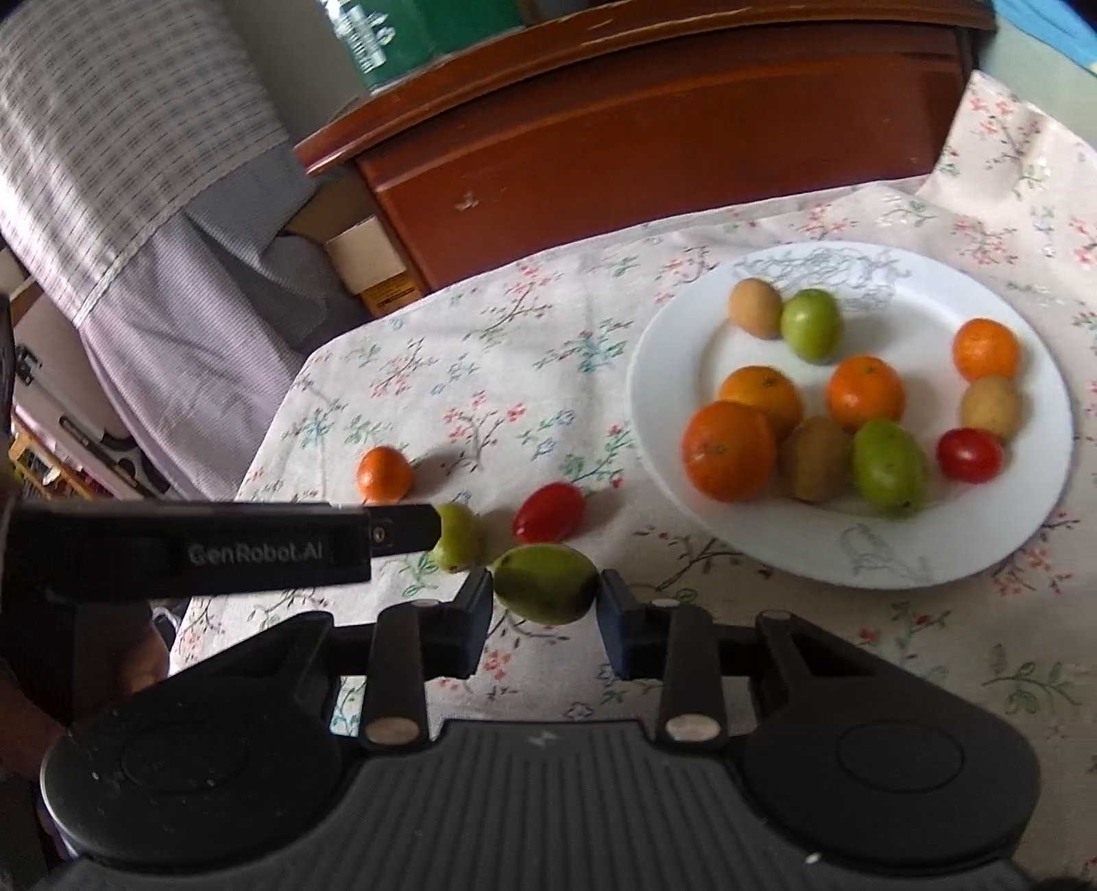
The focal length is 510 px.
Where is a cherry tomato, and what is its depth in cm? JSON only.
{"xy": [969, 456], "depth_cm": 13.1}
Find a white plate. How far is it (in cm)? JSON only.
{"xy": [904, 304], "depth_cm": 20.1}
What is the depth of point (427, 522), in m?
0.176
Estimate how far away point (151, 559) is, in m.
0.083
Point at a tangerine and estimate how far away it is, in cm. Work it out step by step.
Pixel: (729, 443)
Edge pixels: (712, 498), (744, 404)
Apparent span = √((744 - 712)² + (498 - 404)²) = 99 px
True span ≈ 3.2 cm
Depth = focal length · true span / apparent span = 510 · 3.2 / 99 = 16.5 cm
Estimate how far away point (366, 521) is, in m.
0.133
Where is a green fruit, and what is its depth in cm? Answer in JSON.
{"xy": [813, 316], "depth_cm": 18.6}
